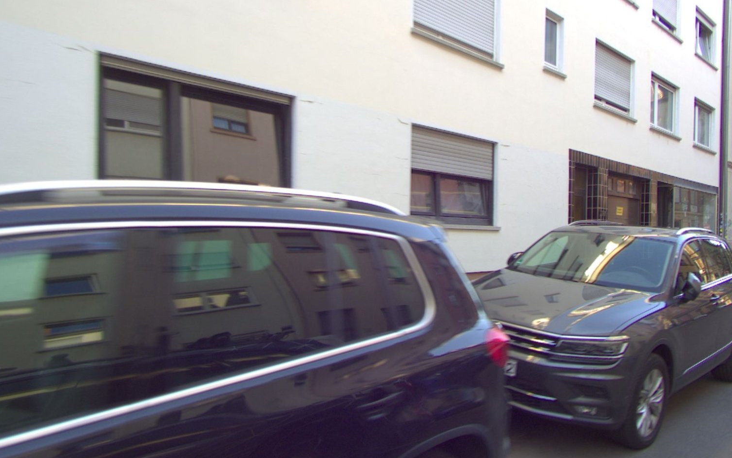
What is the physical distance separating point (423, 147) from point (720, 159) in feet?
45.9

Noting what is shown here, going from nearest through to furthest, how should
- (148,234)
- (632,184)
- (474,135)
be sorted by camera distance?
(148,234) < (474,135) < (632,184)

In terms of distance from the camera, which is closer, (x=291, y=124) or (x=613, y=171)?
(x=291, y=124)

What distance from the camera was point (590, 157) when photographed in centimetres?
1035

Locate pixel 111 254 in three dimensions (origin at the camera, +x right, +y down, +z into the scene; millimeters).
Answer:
(-688, 69, 1337)

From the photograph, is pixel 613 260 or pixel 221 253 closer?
pixel 221 253

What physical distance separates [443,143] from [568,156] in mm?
3611

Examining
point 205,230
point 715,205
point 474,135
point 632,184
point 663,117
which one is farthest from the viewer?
point 715,205

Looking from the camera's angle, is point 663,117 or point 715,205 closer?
point 663,117

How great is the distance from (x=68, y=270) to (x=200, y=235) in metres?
0.35

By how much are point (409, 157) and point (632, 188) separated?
8.16 m

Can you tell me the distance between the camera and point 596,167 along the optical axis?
424 inches

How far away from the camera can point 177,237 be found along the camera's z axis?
1.46 m

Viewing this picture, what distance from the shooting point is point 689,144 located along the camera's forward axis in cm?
1408

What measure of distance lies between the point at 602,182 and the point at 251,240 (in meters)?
10.8

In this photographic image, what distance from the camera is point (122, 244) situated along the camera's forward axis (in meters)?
1.33

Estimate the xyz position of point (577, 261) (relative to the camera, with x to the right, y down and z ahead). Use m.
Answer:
(2.54, 0.37, 5.70)

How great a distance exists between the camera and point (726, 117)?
16255mm

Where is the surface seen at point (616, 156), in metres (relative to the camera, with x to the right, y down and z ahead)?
(5.82, -1.61, 11.10)

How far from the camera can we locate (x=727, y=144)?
16.2 m

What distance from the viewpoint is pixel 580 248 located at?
5.75 meters

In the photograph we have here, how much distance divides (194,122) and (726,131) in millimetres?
17068

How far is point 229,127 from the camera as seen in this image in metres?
9.18
